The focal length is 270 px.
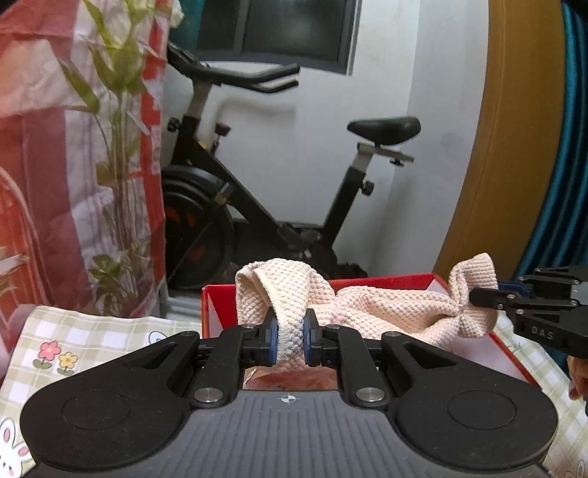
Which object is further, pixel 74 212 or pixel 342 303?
pixel 74 212

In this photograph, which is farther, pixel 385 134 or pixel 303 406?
pixel 385 134

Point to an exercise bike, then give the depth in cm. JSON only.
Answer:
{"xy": [250, 206], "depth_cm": 94.3}

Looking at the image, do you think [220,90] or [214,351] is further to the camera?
[220,90]

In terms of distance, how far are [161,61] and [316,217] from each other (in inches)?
35.87

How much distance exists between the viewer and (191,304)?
1.03 meters

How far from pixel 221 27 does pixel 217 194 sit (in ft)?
2.85

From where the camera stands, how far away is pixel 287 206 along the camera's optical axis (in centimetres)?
121.7

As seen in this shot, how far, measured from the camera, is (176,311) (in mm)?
1004

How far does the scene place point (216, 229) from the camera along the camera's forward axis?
96.8 centimetres

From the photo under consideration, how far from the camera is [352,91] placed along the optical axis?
3.268ft

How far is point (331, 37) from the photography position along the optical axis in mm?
981

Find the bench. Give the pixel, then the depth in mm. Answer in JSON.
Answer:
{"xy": [92, 338], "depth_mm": 304}

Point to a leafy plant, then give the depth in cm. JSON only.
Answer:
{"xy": [118, 147], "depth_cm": 52.0}

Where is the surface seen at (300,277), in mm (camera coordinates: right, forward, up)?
(6, 157, -17)

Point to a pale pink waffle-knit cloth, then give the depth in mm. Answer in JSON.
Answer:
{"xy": [390, 313], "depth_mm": 188}

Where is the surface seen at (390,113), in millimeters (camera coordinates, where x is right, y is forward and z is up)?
(434, 1031, 578)

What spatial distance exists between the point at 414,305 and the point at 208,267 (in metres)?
0.95

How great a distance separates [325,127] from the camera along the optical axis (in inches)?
42.05

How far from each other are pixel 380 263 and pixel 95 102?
1245 mm

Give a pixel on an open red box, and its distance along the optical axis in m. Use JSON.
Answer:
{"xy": [412, 281], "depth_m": 0.336}

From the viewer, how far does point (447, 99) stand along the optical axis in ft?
2.38
